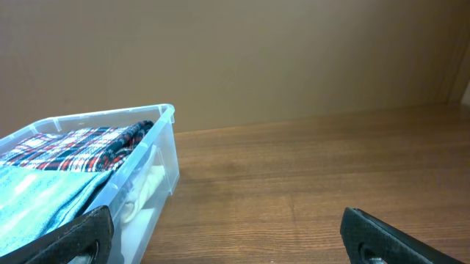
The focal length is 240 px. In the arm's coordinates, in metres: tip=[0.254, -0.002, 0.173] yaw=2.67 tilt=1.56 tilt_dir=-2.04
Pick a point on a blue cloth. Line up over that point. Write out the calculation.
Blue cloth: pixel (45, 195)
Going straight down, the gripper lands: below the picture
Offset right in the picture ~ -0.191 m
Offset up in the picture ~ 0.107 m
Picture right, in the arm's axes = (cos(yaw), sin(yaw)) = (cos(2.67), sin(2.67)) = (-0.891, 0.454)
Picture up, in the arm's axes = (-sin(yaw), cos(yaw)) = (-0.454, -0.891)
Move = offset right * picture right + offset up * picture up = -0.191 * (-0.891, 0.454) + 0.107 * (-0.454, -0.891) = (0.122, -0.182) m
Goal = tip + move = (0.254, -0.002) + (0.122, -0.182) = (0.376, -0.184) m
Distance to move = sqrt(0.122**2 + (-0.182)**2) = 0.219 m
Lined up to begin with (within 0.02 m)? 0.219 >= 0.02, so no
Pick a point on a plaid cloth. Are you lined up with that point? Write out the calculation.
Plaid cloth: pixel (90, 149)
Going straight down, the gripper lands: below the picture
Offset right in the picture ~ -0.203 m
Offset up in the picture ~ 0.204 m
Picture right, in the arm's axes = (cos(yaw), sin(yaw)) = (cos(2.67), sin(2.67)) = (-0.891, 0.454)
Picture up, in the arm's axes = (-sin(yaw), cos(yaw)) = (-0.454, -0.891)
Move = offset right * picture right + offset up * picture up = -0.203 * (-0.891, 0.454) + 0.204 * (-0.454, -0.891) = (0.088, -0.274) m
Goal = tip + move = (0.254, -0.002) + (0.088, -0.274) = (0.342, -0.276) m
Distance to move = sqrt(0.088**2 + (-0.274)**2) = 0.288 m
Lined up (within 0.02 m)? 0.288 >= 0.02, so no
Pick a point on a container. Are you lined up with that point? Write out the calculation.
Container: pixel (149, 166)
Going straight down, the gripper lands: below the picture
Offset right in the picture ~ -0.124 m
Offset up in the picture ~ 0.192 m
Picture right, in the arm's axes = (cos(yaw), sin(yaw)) = (cos(2.67), sin(2.67)) = (-0.891, 0.454)
Picture up, in the arm's axes = (-sin(yaw), cos(yaw)) = (-0.454, -0.891)
Move = offset right * picture right + offset up * picture up = -0.124 * (-0.891, 0.454) + 0.192 * (-0.454, -0.891) = (0.023, -0.227) m
Goal = tip + move = (0.254, -0.002) + (0.023, -0.227) = (0.277, -0.229) m
Distance to move = sqrt(0.023**2 + (-0.227)**2) = 0.228 m
Lined up (within 0.02 m)? 0.228 >= 0.02, so no
